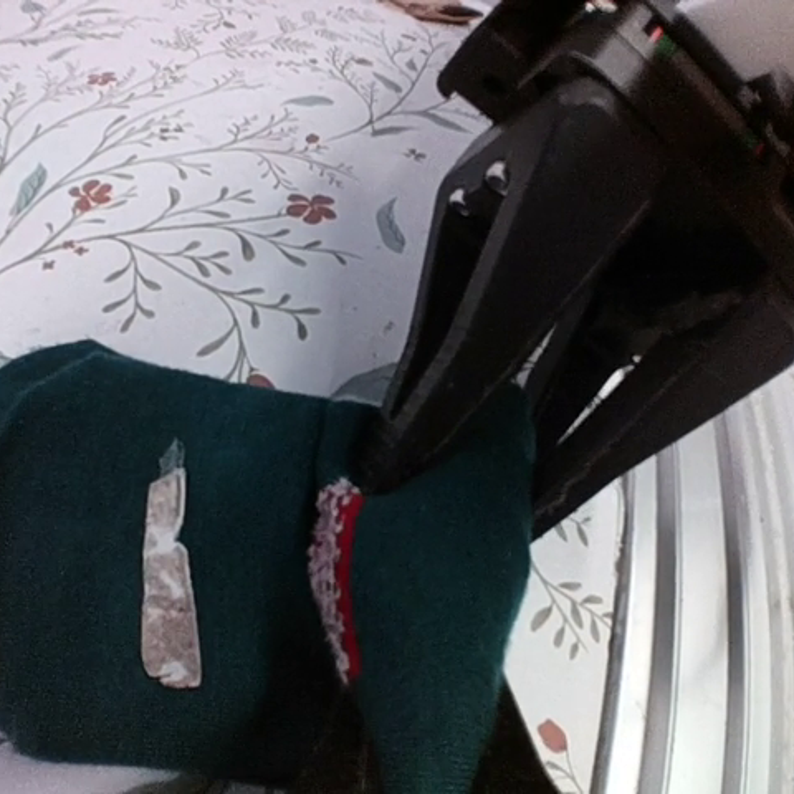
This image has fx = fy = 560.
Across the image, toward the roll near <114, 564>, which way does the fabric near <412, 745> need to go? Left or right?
left

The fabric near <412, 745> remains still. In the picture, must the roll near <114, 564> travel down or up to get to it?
down

